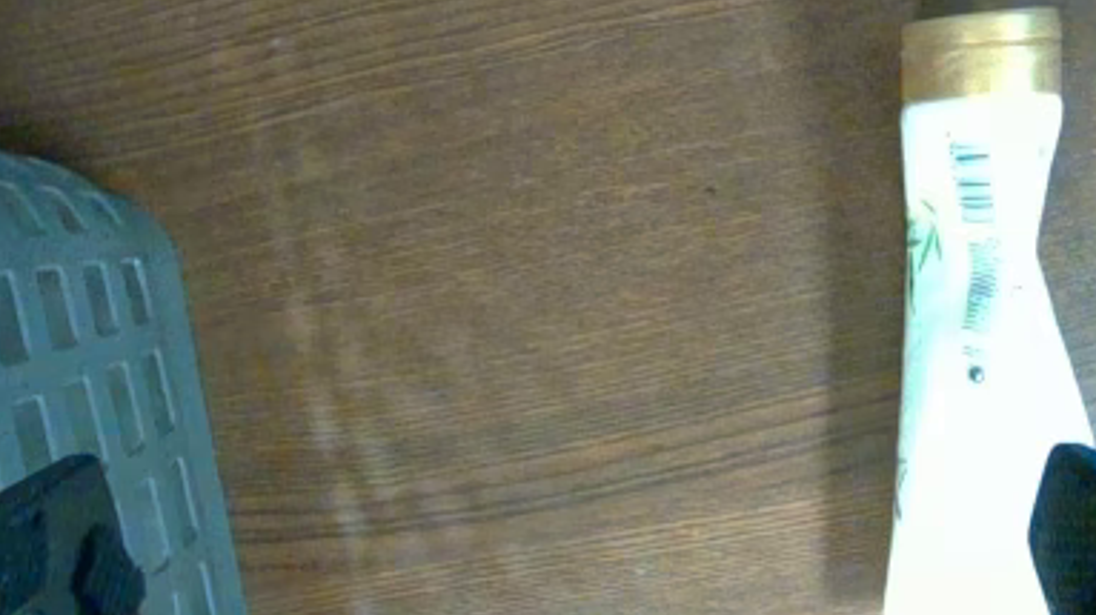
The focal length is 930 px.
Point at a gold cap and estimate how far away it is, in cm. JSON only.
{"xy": [988, 52], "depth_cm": 29.1}
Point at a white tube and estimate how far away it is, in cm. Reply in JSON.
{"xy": [994, 404], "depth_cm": 29.6}
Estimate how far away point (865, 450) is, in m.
0.333
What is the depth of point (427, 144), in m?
0.353
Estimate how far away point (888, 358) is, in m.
0.332
